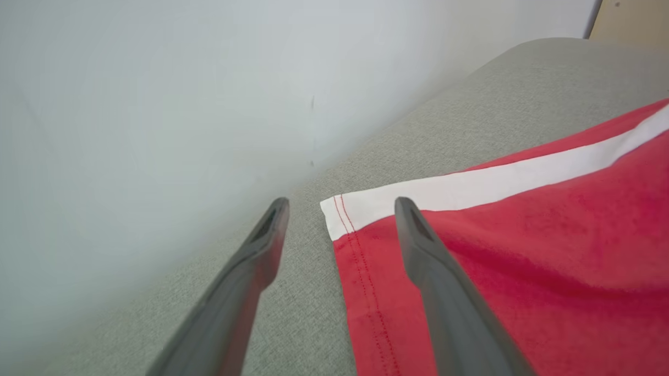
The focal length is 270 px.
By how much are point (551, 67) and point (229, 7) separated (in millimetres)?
419

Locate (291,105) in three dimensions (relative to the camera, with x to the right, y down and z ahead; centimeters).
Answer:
(-5.8, -10.9, 35.4)

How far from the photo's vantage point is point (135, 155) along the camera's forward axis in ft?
0.867

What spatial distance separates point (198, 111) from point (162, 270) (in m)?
0.203

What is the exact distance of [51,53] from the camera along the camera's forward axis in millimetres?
196

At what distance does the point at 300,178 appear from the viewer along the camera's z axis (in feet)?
1.370

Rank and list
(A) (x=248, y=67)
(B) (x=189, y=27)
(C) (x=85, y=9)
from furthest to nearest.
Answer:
1. (A) (x=248, y=67)
2. (B) (x=189, y=27)
3. (C) (x=85, y=9)

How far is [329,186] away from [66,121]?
0.779 ft

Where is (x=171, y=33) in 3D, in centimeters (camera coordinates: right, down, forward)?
(-15.1, -14.4, 24.0)

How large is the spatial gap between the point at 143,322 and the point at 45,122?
18.5cm

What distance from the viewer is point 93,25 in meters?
0.204

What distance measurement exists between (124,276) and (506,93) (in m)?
0.520

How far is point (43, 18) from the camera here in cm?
18.4

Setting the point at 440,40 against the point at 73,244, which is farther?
the point at 440,40

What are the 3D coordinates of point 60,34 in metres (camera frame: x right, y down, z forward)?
(-0.215, -0.120, 0.194)

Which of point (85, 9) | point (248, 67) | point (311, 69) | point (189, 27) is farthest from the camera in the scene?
point (311, 69)

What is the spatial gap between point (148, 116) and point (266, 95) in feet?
0.418

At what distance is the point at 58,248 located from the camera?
0.254 metres

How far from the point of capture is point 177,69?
25.6cm

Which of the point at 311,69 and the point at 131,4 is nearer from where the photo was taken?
the point at 131,4

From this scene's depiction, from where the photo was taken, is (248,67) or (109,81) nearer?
(109,81)

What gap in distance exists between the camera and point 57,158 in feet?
0.743

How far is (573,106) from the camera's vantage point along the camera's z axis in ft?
0.928
